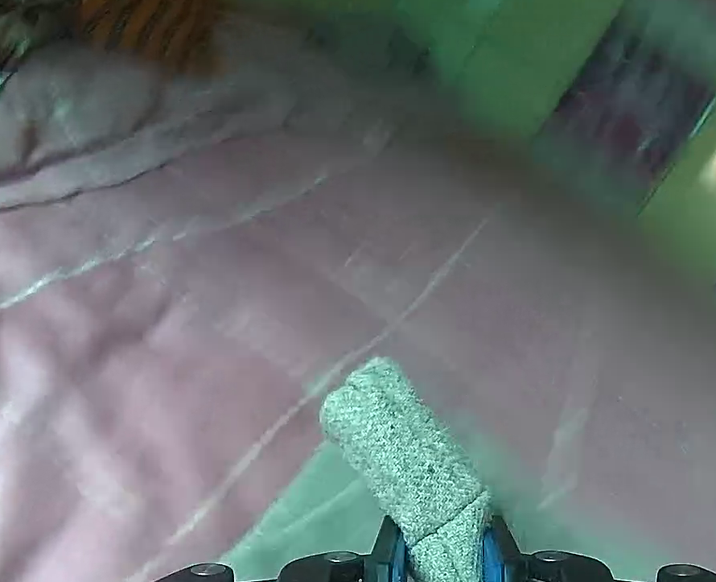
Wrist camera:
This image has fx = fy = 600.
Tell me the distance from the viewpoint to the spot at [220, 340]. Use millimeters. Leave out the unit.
332
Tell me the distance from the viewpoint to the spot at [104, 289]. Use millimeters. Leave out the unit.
321
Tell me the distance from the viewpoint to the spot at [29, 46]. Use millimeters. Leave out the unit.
432
